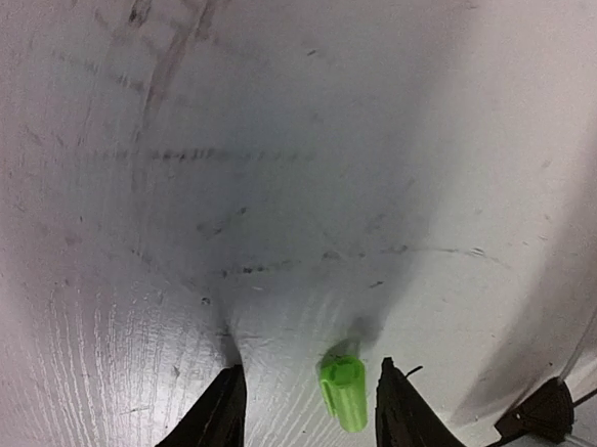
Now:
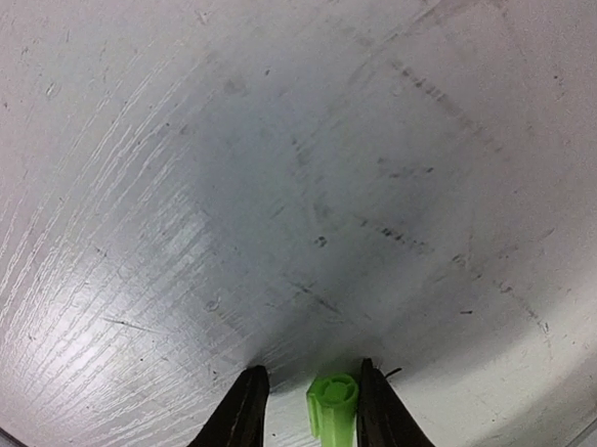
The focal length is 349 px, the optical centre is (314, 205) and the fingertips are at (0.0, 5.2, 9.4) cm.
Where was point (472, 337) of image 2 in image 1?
[402, 296]
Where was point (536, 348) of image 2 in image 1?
[483, 270]
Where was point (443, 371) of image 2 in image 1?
[400, 330]
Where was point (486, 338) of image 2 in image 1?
[418, 290]
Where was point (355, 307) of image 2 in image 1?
[272, 327]
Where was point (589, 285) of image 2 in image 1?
[500, 195]
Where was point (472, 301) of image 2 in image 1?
[375, 274]
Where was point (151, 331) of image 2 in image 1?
[155, 407]
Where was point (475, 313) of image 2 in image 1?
[387, 280]
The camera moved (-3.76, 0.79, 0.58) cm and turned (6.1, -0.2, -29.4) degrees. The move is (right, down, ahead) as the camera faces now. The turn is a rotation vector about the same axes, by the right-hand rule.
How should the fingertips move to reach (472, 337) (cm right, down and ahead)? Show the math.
Match in image 1: (402, 296)
Lens distortion: too large to triangulate
Estimated depth ≈ 8.7 cm
Right of the camera ≈ 4.4 cm
Down from the camera ≈ 3.7 cm
Offset = (right, down, depth) − fingertips = (4.4, 3.7, 8.7) − (0.0, 5.2, 9.4) = (4.4, -1.5, -0.7) cm
Between the fingers? maybe
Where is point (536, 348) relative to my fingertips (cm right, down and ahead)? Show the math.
Match in image 1: (483, 270)
Lens distortion: too large to triangulate
Estimated depth ≈ 9.1 cm
Right of the camera ≈ 7.2 cm
Down from the camera ≈ 4.6 cm
Offset = (right, down, depth) − fingertips = (7.2, 4.6, 9.1) − (0.0, 5.2, 9.4) = (7.2, -0.6, -0.3) cm
Between the fingers? no
